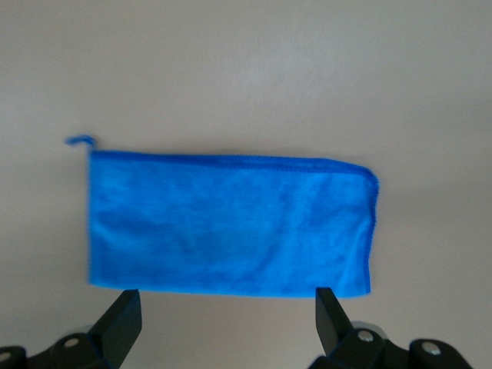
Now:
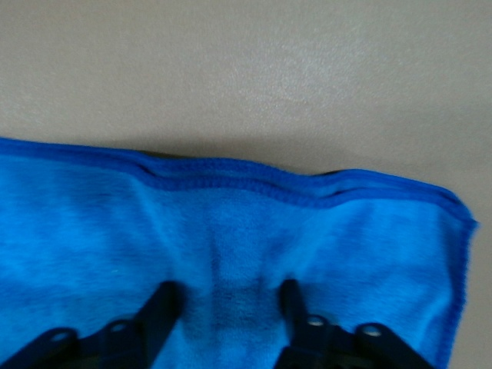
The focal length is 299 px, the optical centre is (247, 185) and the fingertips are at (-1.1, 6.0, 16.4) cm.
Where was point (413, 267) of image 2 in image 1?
[353, 205]
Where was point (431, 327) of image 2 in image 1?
[362, 235]
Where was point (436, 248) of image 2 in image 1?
[363, 197]
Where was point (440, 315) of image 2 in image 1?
[365, 230]
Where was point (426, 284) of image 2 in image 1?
[358, 214]
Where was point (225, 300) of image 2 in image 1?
[257, 224]
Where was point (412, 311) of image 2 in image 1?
[352, 227]
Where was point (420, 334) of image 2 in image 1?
[356, 239]
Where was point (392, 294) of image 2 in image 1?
[343, 219]
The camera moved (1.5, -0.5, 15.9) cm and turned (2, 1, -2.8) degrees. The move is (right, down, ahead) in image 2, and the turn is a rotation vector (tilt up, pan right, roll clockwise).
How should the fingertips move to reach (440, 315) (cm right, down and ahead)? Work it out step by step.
Match in image 1: (365, 230)
Lens distortion: small
Corrected for the turn = (365, 230) rotated by (-2, -1, 2.8) degrees = (357, 246)
Disparity in x = 357 − 440 = -83 px
Pixels from centre = 357 − 247 = 110 px
Depth = (focal length × move right − pixels from centre × move ahead) / disparity = (299 × 1.5 − 110 × 15.9) / (-83) = (448.5 − 1749) / (-83) = -1300.5 / (-83) = 15.7 cm
Right of the camera = (x − centre x) × depth / focal length = (440 − 247) × 15.7 / 299 = 10.1 cm
Down from the camera = (y − centre y) × depth / focal length = (315 − 185) × 15.7 / 299 = 6.8 cm
Offset = (right, down, depth) − fingertips = (10.1, 6.8, 15.7) − (-1.1, 6.0, 16.4) = (11.2, 0.8, -0.7) cm
Between the fingers? no
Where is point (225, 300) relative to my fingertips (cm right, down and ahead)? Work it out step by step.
Match in image 1: (257, 224)
Lens distortion: small
Corrected for the turn = (257, 224) rotated by (-2, -1, 2.8) degrees = (250, 235)
Disparity in y = 235 − 300 = -65 px
Pixels from centre = 235 − 185 = 50 px
Depth = (focal length × move down − pixels from centre × move ahead) / disparity = (299 × (-0.5) − 50 × 15.9) / (-65) = (-149.5 − 795) / (-65) = -944.5 / (-65) = 14.5 cm
Right of the camera = (x − centre x) × depth / focal length = (225 − 247) × 14.5 / 299 = -1.1 cm
Down from the camera = (y − centre y) × depth / focal length = (300 − 185) × 14.5 / 299 = 5.6 cm
Offset = (right, down, depth) − fingertips = (-1.1, 5.6, 14.5) − (-1.1, 6.0, 16.4) = (0.0, -0.4, -1.9) cm
Between the fingers? yes
